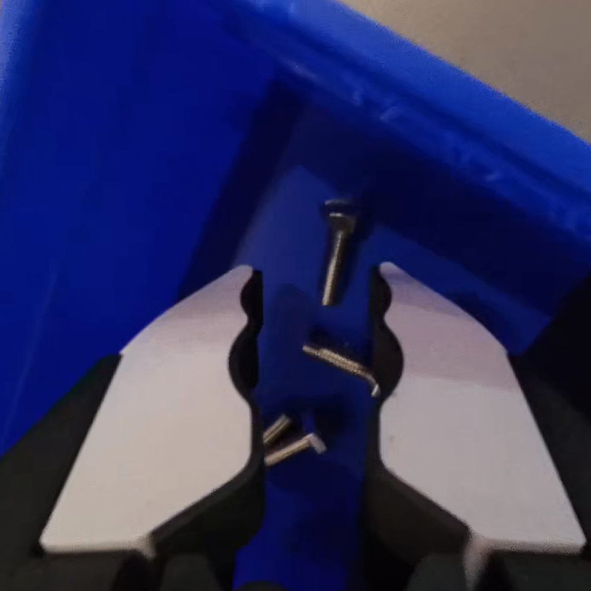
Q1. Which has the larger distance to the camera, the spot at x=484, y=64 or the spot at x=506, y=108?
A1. The spot at x=484, y=64.

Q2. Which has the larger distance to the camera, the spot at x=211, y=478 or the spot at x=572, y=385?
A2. The spot at x=572, y=385.

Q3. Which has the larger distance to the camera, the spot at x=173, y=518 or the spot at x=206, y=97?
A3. The spot at x=206, y=97.

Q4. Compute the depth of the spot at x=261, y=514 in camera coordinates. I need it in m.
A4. Around 0.076 meters.

